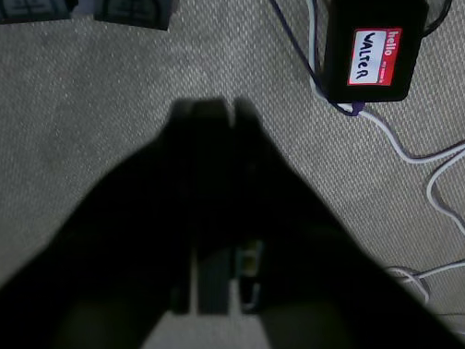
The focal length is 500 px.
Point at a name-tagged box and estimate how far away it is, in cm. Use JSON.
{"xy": [375, 48], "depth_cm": 53.3}
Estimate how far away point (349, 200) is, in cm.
79.3
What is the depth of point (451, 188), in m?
0.777
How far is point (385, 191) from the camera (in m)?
0.782
